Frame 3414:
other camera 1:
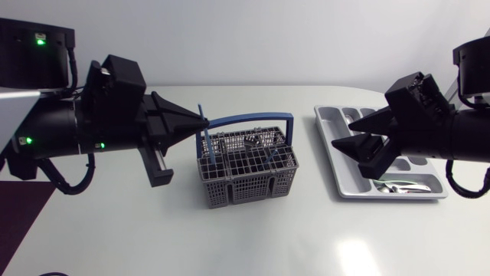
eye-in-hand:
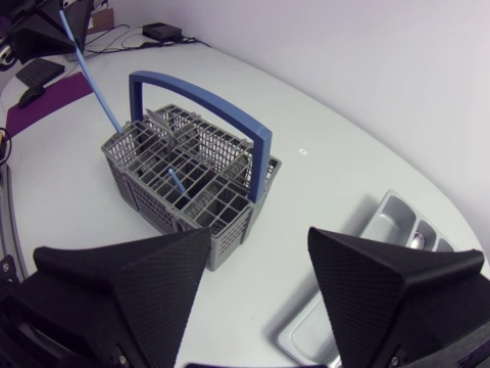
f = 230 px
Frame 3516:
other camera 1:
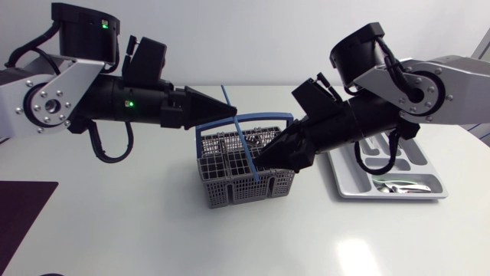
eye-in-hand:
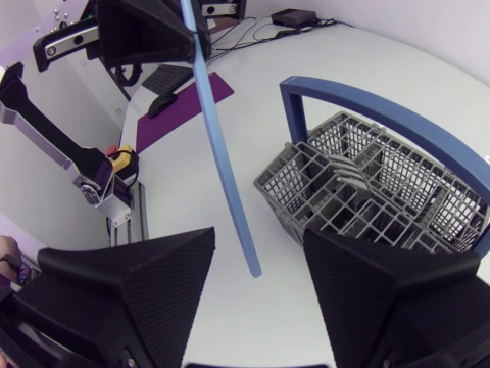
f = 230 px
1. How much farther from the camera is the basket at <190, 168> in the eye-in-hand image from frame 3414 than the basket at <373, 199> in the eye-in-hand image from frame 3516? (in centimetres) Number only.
10.0
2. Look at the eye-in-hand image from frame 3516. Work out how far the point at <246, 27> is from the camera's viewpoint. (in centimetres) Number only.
109.5
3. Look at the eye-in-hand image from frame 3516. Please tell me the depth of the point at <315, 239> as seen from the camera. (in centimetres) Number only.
10.3
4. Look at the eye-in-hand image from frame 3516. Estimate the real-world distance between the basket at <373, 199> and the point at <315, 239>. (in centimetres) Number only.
11.7
